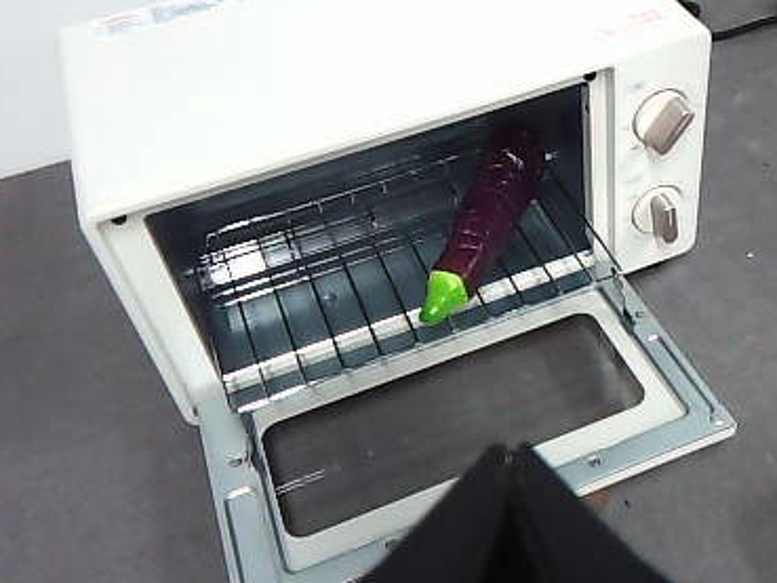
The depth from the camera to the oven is 51 centimeters.
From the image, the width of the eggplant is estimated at 4 centimeters.
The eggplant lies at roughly 63 centimeters from the camera.
